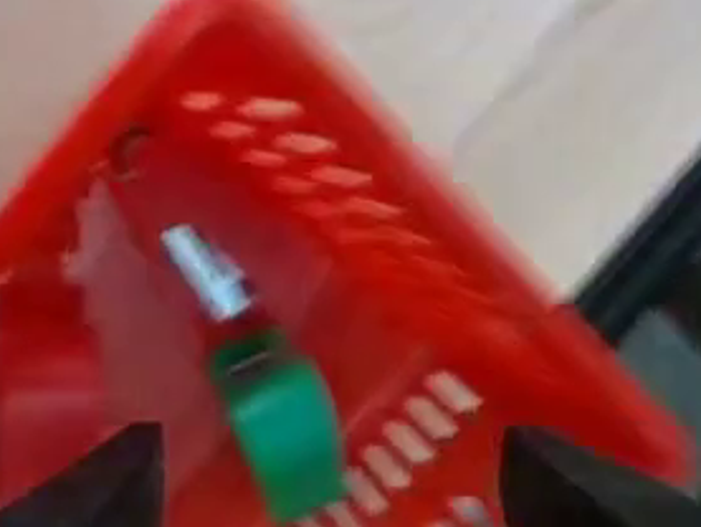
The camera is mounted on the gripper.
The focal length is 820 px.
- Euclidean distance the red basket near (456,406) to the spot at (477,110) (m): 0.060
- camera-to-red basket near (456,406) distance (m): 0.174
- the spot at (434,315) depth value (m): 0.150
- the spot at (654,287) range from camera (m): 0.206
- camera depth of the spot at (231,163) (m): 0.143
